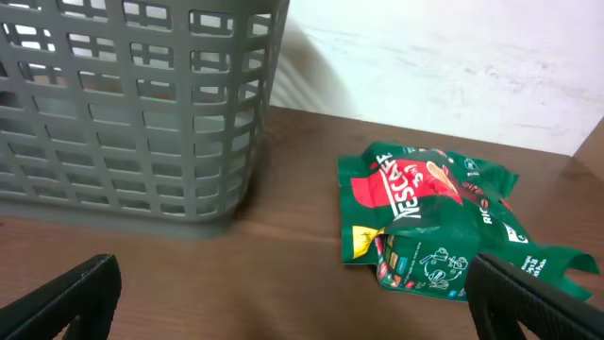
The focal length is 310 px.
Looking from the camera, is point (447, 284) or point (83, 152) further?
point (447, 284)

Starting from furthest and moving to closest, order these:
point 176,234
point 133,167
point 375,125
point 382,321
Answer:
point 375,125
point 176,234
point 382,321
point 133,167

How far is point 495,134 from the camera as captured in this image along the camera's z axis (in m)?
0.614

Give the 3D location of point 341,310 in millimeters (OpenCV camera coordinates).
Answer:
(37, 124, 267)

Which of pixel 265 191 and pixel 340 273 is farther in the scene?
pixel 265 191

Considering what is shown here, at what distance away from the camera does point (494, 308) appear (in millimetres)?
83

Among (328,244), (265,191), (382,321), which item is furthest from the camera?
(265,191)

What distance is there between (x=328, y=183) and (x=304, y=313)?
0.639ft

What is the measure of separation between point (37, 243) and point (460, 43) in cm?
64.5

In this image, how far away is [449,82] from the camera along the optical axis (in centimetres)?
56.7

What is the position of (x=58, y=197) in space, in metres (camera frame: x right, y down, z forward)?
(-0.211, 0.025, 0.265)

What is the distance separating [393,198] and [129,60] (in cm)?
27.1

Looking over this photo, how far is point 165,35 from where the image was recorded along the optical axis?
0.158 m

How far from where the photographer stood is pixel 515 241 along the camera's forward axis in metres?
0.259

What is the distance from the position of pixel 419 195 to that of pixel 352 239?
8.2 centimetres

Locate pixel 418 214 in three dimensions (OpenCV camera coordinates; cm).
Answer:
(11.1, 4.3, 28.5)

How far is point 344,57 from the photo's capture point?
0.559 m

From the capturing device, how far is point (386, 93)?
0.590 metres

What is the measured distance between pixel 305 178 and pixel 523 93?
461mm

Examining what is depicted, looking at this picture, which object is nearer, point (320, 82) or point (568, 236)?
point (568, 236)

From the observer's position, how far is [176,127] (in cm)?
20.7

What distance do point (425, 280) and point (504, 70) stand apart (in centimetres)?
46.5

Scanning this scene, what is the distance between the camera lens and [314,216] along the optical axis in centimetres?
36.2
